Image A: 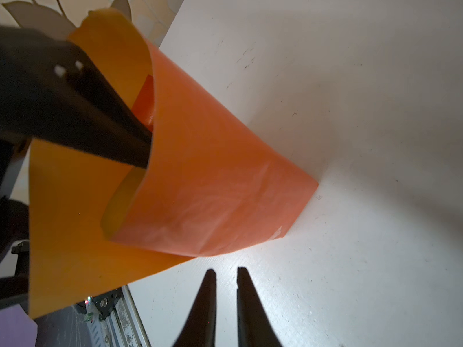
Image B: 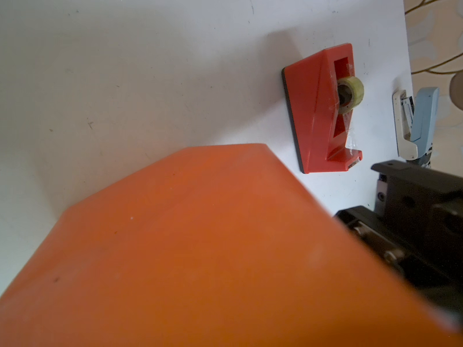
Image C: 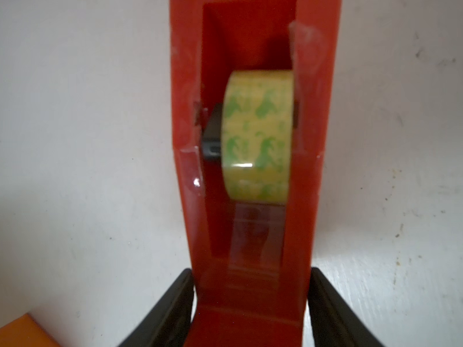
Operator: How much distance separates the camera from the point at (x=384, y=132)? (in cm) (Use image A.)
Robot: 21
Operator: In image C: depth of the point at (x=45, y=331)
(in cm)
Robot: 19
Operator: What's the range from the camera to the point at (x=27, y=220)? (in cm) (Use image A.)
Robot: 12
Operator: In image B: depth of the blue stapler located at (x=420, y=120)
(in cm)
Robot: 45
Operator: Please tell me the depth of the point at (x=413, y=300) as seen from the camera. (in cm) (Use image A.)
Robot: 17
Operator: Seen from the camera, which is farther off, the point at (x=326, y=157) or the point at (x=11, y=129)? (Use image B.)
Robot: point at (x=326, y=157)
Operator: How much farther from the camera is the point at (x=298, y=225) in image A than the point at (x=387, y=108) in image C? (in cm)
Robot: 13
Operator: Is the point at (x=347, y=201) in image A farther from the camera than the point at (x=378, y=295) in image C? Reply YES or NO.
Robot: YES
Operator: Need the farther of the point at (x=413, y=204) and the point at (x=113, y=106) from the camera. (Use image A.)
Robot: point at (x=413, y=204)
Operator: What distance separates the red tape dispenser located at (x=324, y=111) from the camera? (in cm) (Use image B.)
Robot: 25
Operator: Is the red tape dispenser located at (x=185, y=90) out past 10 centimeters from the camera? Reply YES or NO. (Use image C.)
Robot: NO
